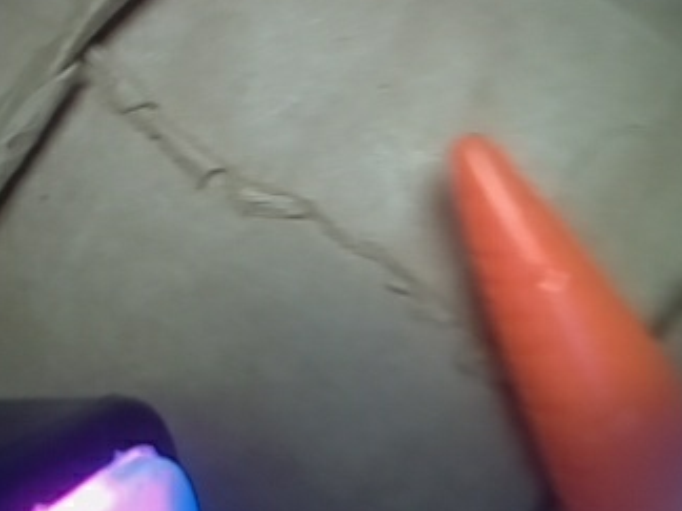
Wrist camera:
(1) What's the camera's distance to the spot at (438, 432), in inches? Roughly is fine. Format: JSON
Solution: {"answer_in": 5}
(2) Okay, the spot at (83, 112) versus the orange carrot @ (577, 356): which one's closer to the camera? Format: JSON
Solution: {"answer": "orange carrot @ (577, 356)"}
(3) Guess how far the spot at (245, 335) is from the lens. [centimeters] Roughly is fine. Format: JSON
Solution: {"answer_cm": 12}
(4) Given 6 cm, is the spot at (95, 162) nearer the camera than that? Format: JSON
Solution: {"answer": false}
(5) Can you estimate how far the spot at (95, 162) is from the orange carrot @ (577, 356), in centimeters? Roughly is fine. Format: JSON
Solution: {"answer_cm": 8}
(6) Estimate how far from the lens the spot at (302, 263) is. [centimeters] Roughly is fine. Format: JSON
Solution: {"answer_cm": 12}
